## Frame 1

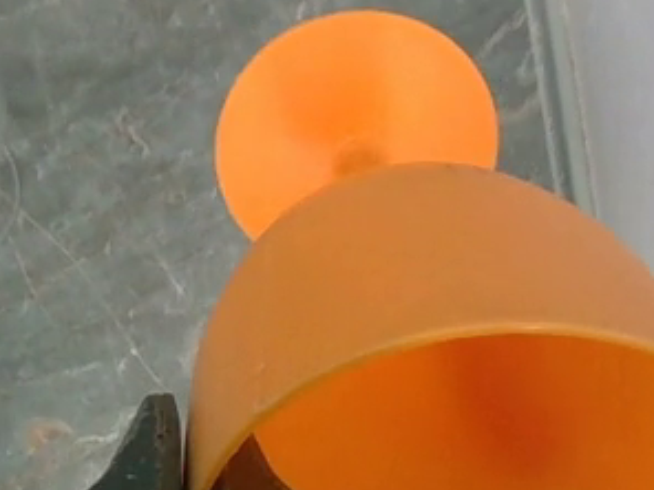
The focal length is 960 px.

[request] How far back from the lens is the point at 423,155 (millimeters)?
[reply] 251 millimetres
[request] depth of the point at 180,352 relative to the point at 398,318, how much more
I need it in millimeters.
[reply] 321 millimetres
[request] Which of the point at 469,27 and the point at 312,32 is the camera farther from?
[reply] the point at 469,27
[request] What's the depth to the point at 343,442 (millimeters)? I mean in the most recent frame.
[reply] 159 millimetres
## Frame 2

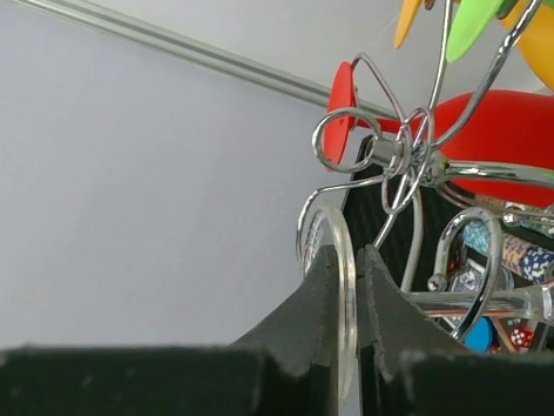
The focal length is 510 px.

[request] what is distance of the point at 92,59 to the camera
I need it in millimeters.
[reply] 862 millimetres
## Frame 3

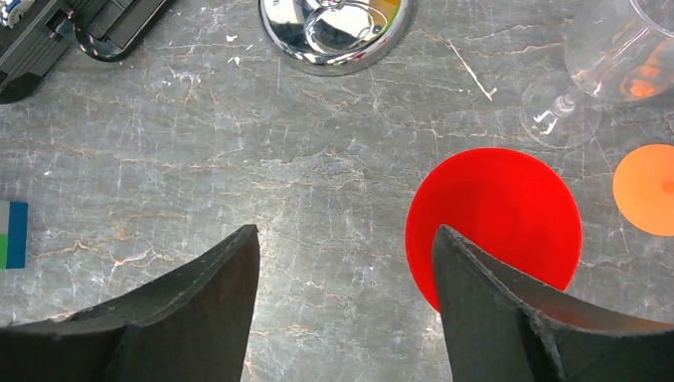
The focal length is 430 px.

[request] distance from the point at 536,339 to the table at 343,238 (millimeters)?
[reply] 310 millimetres
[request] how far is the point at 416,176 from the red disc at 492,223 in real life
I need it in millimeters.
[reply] 166 millimetres
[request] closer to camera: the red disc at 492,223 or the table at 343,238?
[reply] the red disc
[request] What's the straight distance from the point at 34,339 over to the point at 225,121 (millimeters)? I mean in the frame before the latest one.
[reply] 441 millimetres
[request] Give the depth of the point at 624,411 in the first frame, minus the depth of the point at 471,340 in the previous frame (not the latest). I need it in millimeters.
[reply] -436 millimetres
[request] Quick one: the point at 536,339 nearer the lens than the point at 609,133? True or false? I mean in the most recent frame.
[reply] true
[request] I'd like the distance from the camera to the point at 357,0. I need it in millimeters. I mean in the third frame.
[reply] 385 millimetres
